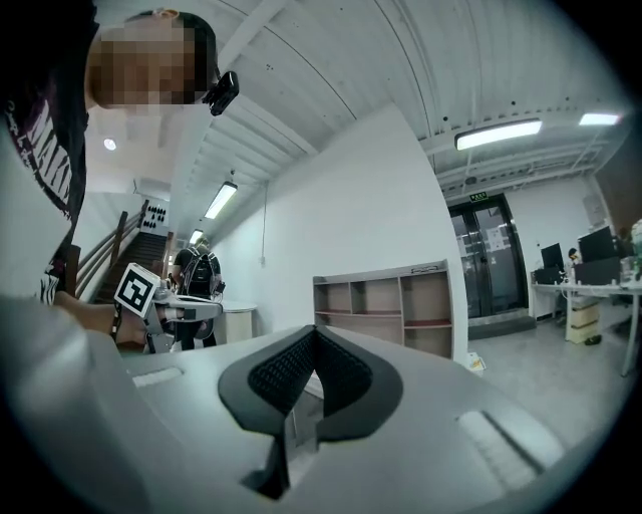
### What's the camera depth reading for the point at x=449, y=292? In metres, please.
About 0.59 meters

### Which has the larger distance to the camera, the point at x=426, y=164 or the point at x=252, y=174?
The point at x=252, y=174

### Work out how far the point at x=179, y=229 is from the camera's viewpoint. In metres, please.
About 3.36 meters

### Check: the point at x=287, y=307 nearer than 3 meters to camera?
Yes

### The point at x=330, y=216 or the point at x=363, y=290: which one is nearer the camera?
The point at x=363, y=290

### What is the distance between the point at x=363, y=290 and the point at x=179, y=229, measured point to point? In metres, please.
About 4.99 meters

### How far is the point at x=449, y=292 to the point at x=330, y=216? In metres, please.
About 1.02 meters

